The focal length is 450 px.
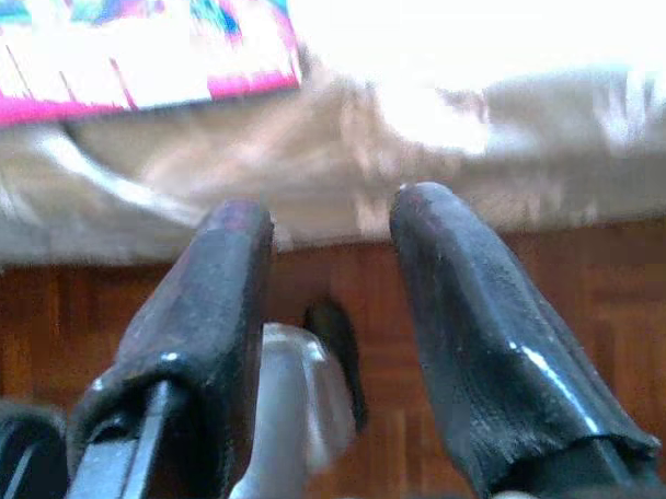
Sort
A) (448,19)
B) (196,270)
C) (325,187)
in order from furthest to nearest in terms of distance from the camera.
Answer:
(325,187) > (448,19) > (196,270)

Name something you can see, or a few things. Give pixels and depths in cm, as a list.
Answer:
- book (131,49): 24.5 cm

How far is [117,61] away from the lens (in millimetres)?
246

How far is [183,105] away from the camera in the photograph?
0.258 metres

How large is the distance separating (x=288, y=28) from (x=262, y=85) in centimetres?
3.4

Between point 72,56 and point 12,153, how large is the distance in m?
0.078

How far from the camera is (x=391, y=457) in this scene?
0.697 metres

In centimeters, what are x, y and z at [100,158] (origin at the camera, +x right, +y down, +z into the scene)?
(-14.9, -5.8, 27.6)

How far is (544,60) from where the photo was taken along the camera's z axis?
9.49 inches

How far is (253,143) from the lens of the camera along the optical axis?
0.892ft

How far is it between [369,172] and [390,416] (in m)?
0.506

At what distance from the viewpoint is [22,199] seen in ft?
0.989

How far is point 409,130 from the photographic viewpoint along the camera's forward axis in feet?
0.877

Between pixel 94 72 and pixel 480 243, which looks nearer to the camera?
pixel 480 243

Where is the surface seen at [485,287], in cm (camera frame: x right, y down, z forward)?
(2.1, 0.5, 6.2)

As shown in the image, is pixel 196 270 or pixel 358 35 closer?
pixel 196 270

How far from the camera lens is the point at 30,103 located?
0.253 metres

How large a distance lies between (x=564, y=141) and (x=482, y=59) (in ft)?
0.262
